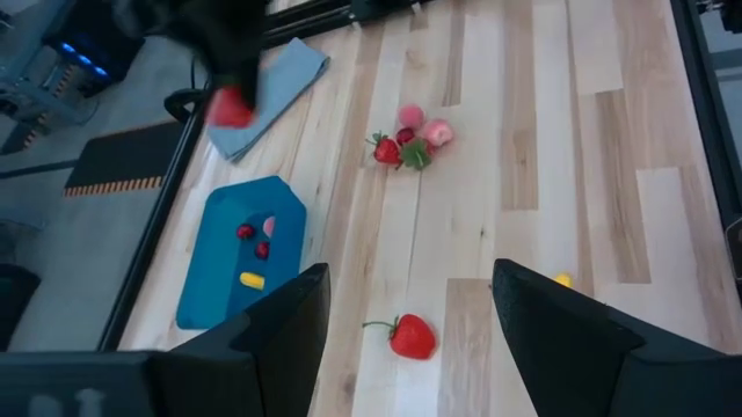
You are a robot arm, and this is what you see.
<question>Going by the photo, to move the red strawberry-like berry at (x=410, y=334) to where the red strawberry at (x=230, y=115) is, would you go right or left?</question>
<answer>Left.</answer>
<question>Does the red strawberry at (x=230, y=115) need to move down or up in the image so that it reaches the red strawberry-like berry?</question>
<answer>Down.</answer>
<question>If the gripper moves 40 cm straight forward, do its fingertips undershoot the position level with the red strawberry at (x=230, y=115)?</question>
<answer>No.</answer>
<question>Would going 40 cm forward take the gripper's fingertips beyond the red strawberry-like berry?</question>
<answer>Yes.</answer>
